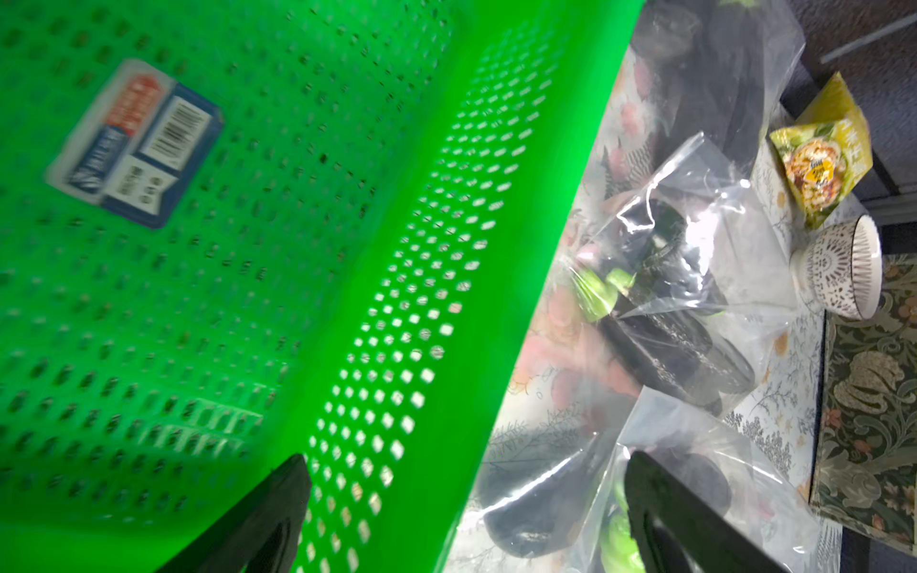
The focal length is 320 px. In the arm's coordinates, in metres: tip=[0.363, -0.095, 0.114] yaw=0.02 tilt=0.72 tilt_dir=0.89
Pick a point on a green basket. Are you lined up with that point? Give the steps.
Green basket: pixel (313, 321)
Going straight down, the gripper lands at: (463, 466)
Gap right in the picture ≈ -0.035 m
Gap up in the picture ≈ 0.038 m
Picture right, in the arm's axes = (cos(yaw), sin(yaw)) = (cos(0.02), sin(0.02)) = (1.000, 0.020)
Picture up, in the arm's axes = (-sin(yaw), cos(yaw)) = (-0.020, 1.000)
Move = gap right × picture right + gap up × picture up = -0.035 × (1.000, 0.020) + 0.038 × (-0.020, 1.000) = (-0.036, 0.037) m
New position = tip + move = (0.363, -0.095) + (-0.036, 0.037) = (0.327, -0.058) m
Length of the move = √((-0.036)² + 0.037²) = 0.052 m
Lined up (within 0.02 m)? 0.052 ≥ 0.02, so no
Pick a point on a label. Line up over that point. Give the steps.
Label: pixel (148, 130)
Going straight down, the gripper lands at: (463, 466)
Gap right in the picture ≈ -0.097 m
Gap up in the picture ≈ 0.110 m
Picture right, in the arm's axes = (cos(yaw), sin(yaw)) = (cos(0.02), sin(0.02)) = (1.000, 0.020)
Picture up, in the arm's axes = (-sin(yaw), cos(yaw)) = (-0.020, 1.000)
Move = gap right × picture right + gap up × picture up = -0.097 × (1.000, 0.020) + 0.110 × (-0.020, 1.000) = (-0.099, 0.108) m
New position = tip + move = (0.363, -0.095) + (-0.099, 0.108) = (0.264, 0.013) m
Length of the move = √((-0.099)² + 0.108²) = 0.147 m
Lined up before the move (within 0.02 m)? 0.147 ≥ 0.02, so no
